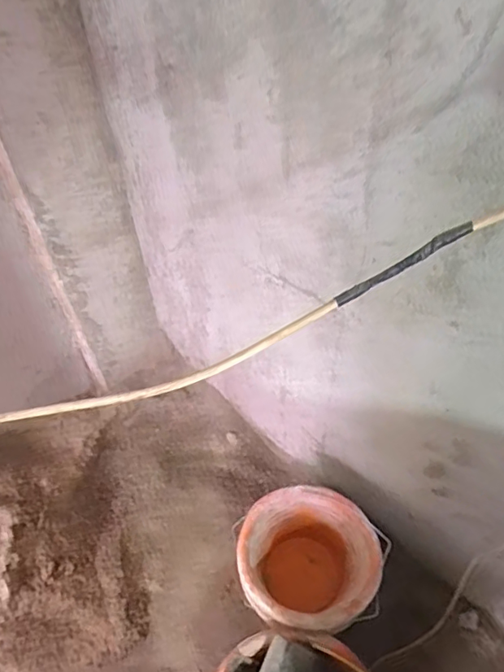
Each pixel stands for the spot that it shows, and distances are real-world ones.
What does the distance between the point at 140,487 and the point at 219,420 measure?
0.261m

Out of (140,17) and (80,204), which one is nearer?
(140,17)

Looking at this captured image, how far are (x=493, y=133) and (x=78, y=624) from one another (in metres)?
1.184

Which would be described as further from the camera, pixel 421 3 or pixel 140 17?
pixel 140 17

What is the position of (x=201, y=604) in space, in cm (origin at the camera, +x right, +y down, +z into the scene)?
(-11.4, 59.9, 119.5)

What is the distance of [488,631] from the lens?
1130 millimetres

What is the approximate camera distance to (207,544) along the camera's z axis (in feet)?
4.196

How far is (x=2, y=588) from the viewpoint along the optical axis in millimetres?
1105

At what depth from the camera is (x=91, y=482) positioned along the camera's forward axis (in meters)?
1.323

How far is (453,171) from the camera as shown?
0.566 meters

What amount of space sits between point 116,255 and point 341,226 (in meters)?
0.614

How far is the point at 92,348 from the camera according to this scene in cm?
127.1

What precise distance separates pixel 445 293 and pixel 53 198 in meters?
0.728

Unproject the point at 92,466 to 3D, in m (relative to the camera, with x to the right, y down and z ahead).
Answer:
(-0.402, 0.328, 1.343)

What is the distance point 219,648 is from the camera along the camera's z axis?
113.6 cm

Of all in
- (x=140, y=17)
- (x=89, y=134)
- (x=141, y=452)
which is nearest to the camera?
(x=140, y=17)

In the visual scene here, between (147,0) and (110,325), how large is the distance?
70.6cm

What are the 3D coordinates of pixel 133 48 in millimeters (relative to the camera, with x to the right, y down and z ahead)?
(-186, -452, 840)

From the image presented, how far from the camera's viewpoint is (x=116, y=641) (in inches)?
44.83

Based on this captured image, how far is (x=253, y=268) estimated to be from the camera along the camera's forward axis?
0.950m

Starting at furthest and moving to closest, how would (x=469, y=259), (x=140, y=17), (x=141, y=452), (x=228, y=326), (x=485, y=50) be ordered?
(x=141, y=452) → (x=228, y=326) → (x=140, y=17) → (x=469, y=259) → (x=485, y=50)

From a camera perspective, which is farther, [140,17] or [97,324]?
[97,324]

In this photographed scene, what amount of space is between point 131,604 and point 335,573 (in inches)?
17.90
